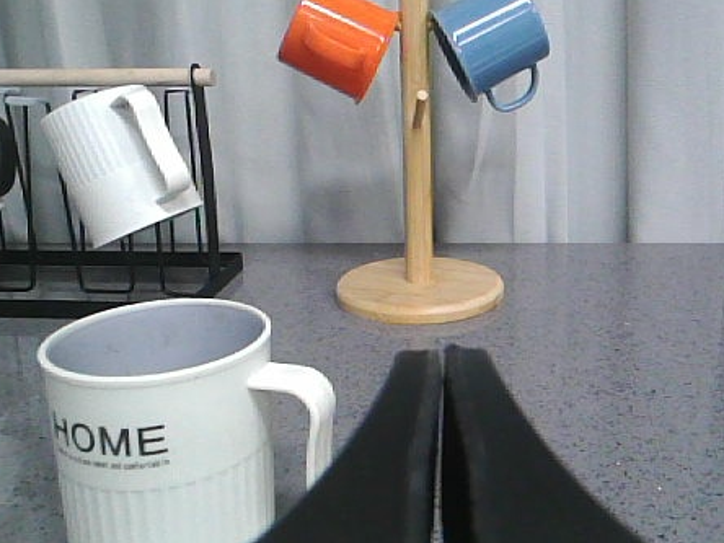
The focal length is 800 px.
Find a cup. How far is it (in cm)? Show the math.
Location: (168, 468)
Edge pixels: (59, 473), (333, 429)
Apparent span = √((333 - 59)² + (473 - 429)²) = 278 px
Actual span ≈ 9.6 cm
Distance from the camera = focal length × actual span / apparent span = 800 × 9.6 / 278 = 27.6 cm
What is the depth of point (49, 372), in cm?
27.6
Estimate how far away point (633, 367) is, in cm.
50.9
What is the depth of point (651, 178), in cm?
77.2
